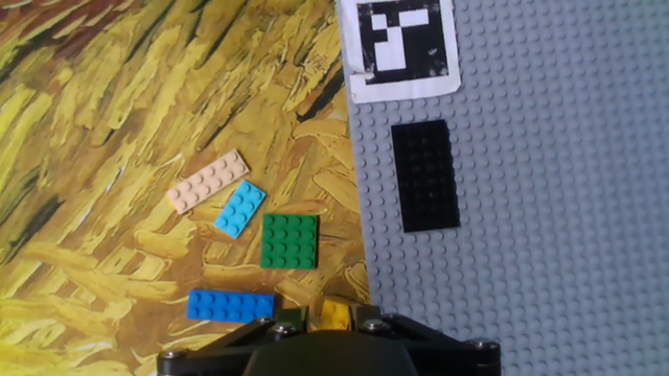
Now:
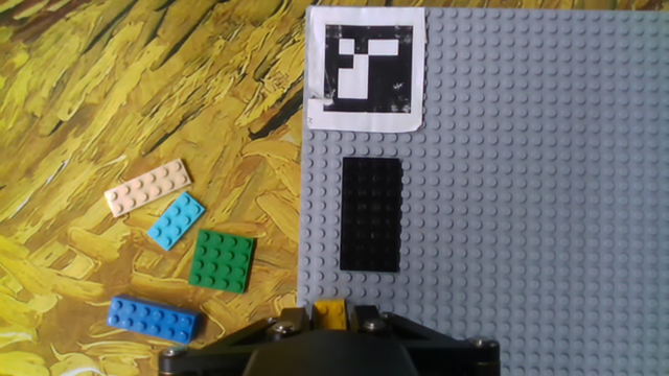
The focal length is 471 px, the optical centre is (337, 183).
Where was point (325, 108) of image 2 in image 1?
[367, 81]
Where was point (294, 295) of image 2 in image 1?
[363, 263]
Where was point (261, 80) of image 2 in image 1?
[302, 65]
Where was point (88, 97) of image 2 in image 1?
[136, 103]
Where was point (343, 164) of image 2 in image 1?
[392, 132]
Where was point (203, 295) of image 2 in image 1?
[276, 276]
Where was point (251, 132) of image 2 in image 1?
[298, 115]
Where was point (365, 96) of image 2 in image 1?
[403, 66]
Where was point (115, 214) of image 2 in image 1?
[180, 211]
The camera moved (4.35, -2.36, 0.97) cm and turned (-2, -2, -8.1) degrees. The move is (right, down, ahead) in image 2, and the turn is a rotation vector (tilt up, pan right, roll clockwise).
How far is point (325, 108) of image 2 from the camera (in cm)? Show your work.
Same point in image 1: (367, 81)
Lens distortion: small
Corrected for the turn = (367, 81) rotated by (2, 2, 8.1) degrees = (399, 70)
Shift in x = 399 - 325 = 74 px
Pixels from centre = 399 - 337 = 62 px
Depth = (focal length * move right - pixels from centre * move ahead) / shift = (471 * 4.35 - 62 * 0.97) / 74 = (2048.85 - 60.14) / 74 = 1988.71 / 74 = 26.9 cm
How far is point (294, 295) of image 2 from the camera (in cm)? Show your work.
Same point in image 1: (363, 263)
Lens distortion: small
Corrected for the turn = (363, 263) rotated by (2, 2, 8.1) degrees = (369, 250)
Shift in x = 369 - 294 = 75 px
Pixels from centre = 369 - 337 = 32 px
Depth = (focal length * move right - pixels from centre * move ahead) / shift = (471 * 4.35 - 32 * 0.97) / 75 = (2048.85 - 31.04) / 75 = 2017.81 / 75 = 26.9 cm
